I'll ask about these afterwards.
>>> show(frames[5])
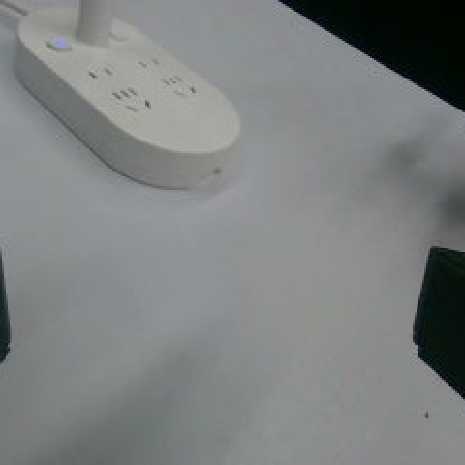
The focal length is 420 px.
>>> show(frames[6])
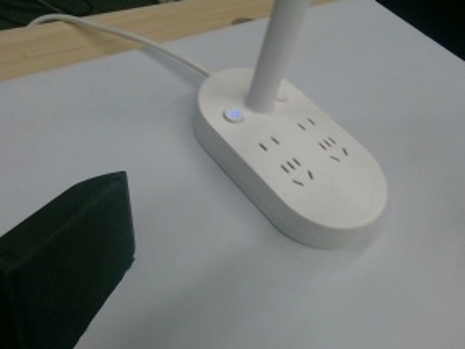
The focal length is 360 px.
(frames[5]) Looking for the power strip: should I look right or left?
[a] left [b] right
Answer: a
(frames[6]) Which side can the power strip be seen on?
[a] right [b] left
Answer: a
